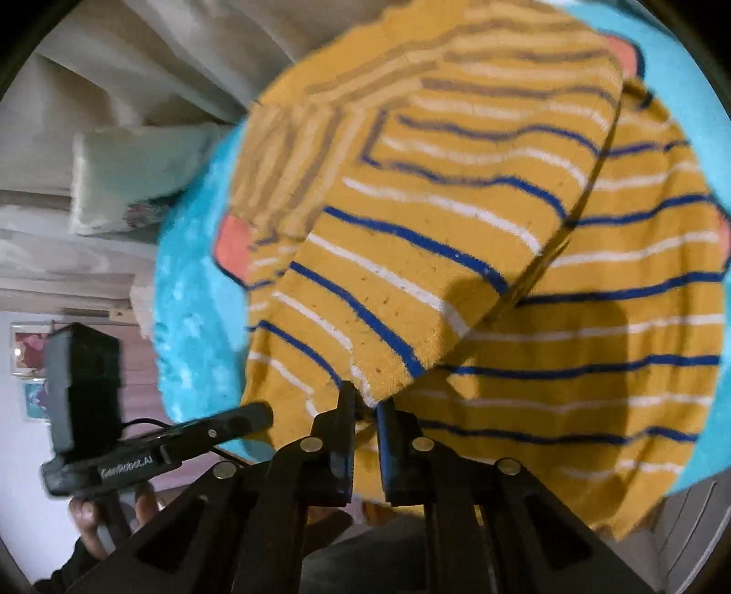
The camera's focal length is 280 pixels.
Kindly provide the distance between the surface at (460, 478) and the surface at (337, 211). A rough figure will do.
165 millimeters.

Determine whether the surface at (533, 173) or the surface at (460, 478) is closer to the camera.
The surface at (460, 478).

Between the surface at (332, 486) and the surface at (263, 147), which is further from where the shot was taken?
The surface at (263, 147).

How far does the surface at (533, 173) sit from the surface at (272, 134)? A rough figure will do.
260 millimeters.

